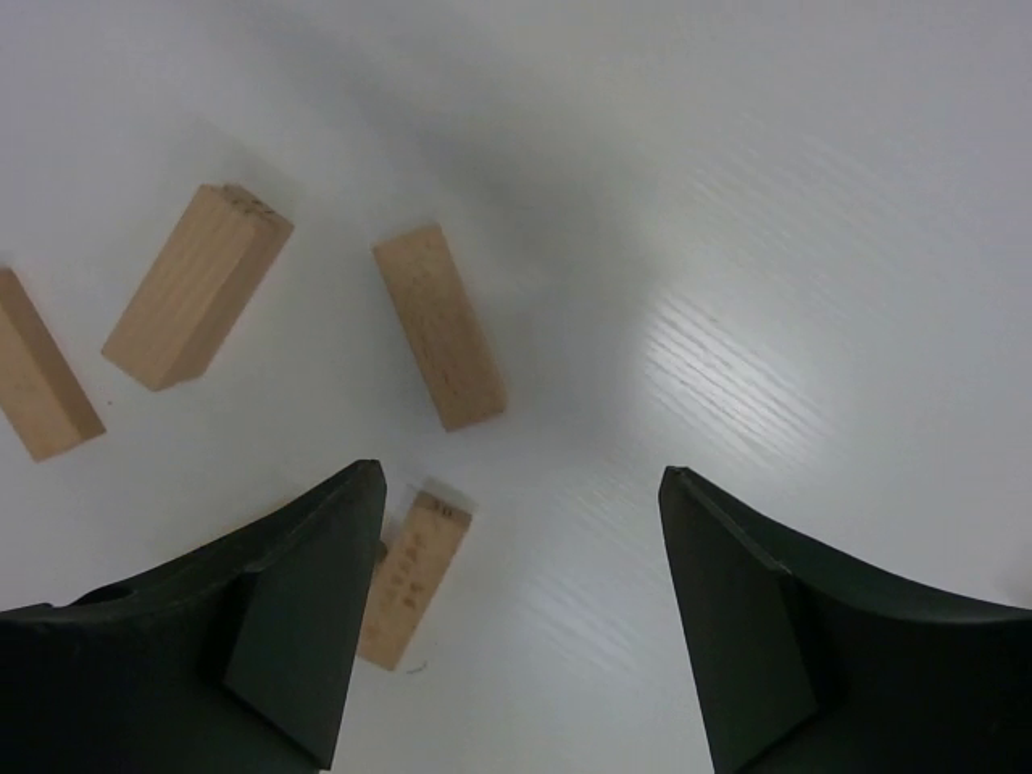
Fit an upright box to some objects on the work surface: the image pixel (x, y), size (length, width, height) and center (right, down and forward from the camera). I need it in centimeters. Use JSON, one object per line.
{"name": "wooden block", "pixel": [224, 242], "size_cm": [7.7, 2.9, 3.0], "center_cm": [-11.5, -3.7, 23.8]}

